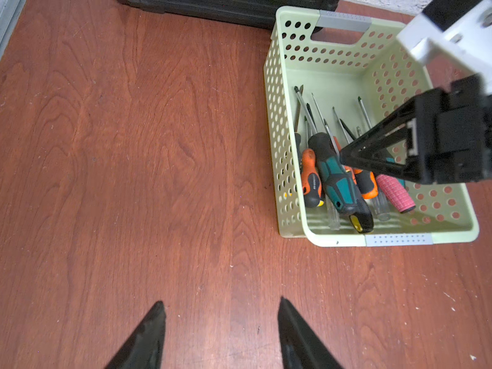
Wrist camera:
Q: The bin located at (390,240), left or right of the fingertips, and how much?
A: right 17.2cm
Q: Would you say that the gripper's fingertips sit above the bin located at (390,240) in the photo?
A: no
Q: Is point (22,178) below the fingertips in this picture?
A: no
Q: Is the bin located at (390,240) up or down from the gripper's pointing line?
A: down
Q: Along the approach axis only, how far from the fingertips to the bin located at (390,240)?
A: 10.4cm
